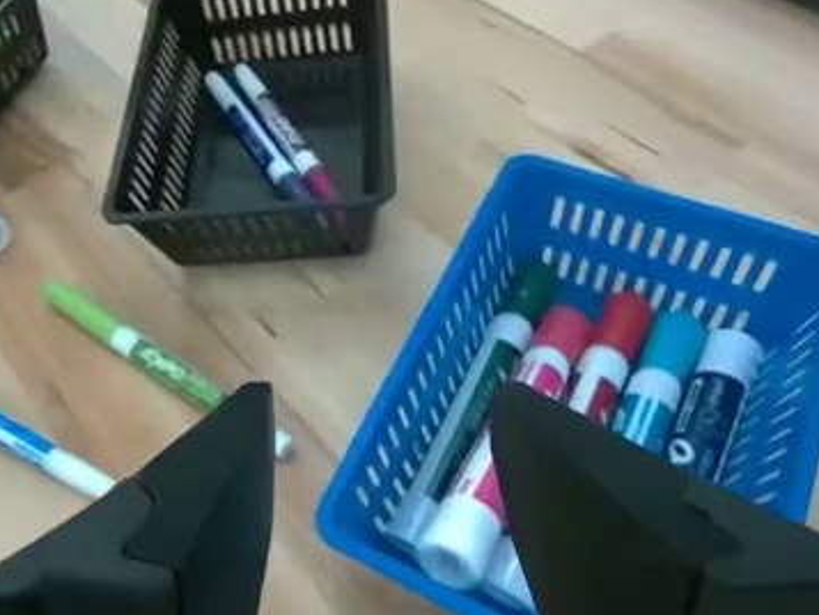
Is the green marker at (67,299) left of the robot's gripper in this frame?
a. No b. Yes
b. Yes
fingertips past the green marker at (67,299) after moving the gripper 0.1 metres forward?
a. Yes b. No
b. No
